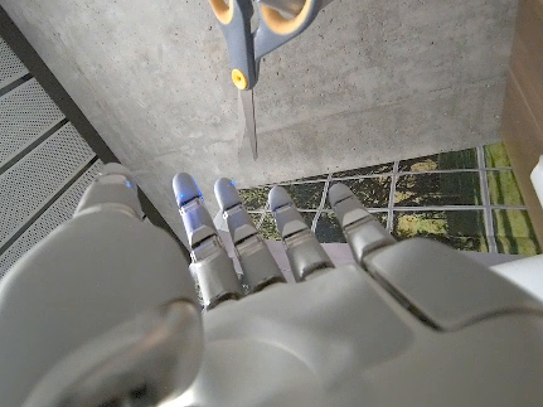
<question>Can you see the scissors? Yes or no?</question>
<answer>yes</answer>
